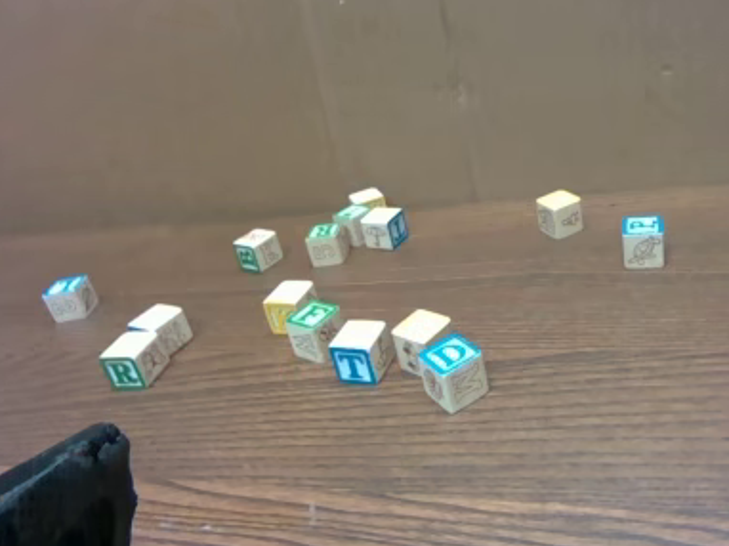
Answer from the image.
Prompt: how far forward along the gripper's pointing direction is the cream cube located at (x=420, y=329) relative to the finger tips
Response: 10.6 inches

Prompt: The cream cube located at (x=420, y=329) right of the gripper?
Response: no

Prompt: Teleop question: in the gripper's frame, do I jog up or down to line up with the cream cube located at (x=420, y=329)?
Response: down

